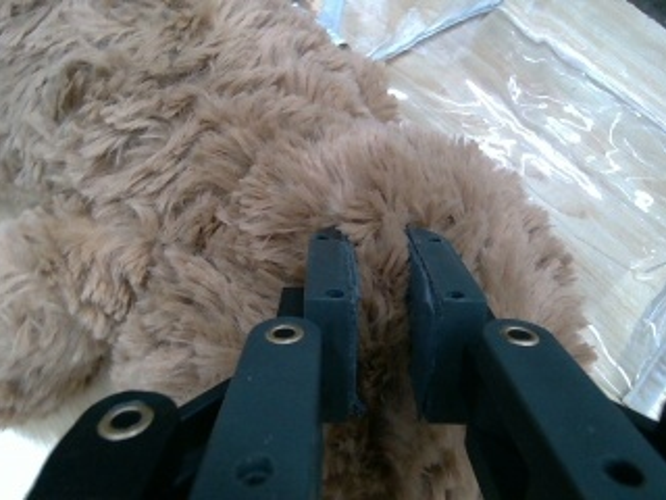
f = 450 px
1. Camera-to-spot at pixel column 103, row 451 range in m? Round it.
About 0.05 m
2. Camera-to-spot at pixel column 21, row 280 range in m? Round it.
About 0.14 m
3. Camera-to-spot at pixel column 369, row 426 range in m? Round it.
About 0.09 m
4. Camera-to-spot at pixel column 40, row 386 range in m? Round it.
About 0.15 m
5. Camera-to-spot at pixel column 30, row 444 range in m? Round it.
About 0.17 m
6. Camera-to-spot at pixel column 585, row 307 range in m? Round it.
About 0.23 m
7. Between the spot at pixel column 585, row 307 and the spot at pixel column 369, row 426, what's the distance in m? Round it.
About 0.19 m
